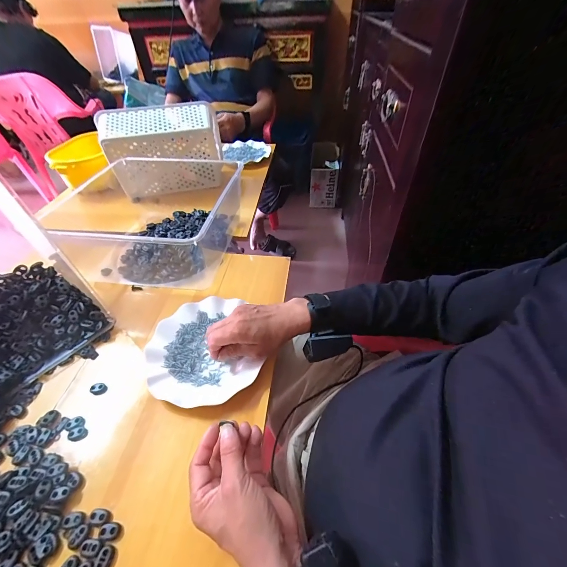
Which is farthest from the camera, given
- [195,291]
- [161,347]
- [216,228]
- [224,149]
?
[224,149]

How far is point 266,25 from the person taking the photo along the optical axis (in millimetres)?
1216

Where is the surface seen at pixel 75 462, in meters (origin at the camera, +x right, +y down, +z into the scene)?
(-0.256, 0.221, 0.341)

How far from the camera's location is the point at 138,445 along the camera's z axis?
35.6 cm

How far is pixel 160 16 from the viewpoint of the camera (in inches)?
46.11

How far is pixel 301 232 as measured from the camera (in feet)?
5.02

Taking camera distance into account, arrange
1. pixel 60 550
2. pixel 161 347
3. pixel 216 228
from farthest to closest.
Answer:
pixel 216 228 → pixel 161 347 → pixel 60 550

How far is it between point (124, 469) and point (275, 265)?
42.2 cm

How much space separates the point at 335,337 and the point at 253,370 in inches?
5.01

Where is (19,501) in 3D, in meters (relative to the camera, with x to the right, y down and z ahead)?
(-0.294, 0.243, 0.308)

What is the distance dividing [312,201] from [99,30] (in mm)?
1811

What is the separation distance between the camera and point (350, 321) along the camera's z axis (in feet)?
1.34

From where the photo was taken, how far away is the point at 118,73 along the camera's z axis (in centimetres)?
199.0

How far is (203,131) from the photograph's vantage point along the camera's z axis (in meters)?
0.69

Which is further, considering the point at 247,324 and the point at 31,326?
the point at 31,326

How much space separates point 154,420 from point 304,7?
5.321 feet

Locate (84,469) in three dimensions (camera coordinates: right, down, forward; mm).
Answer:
(-242, 227, 336)

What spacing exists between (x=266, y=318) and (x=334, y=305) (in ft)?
0.33

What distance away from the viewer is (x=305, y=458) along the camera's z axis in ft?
1.23

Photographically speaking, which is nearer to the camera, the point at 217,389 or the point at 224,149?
the point at 217,389

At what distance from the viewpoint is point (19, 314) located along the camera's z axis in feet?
1.44

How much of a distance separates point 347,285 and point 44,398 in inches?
40.90

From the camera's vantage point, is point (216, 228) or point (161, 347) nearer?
point (161, 347)
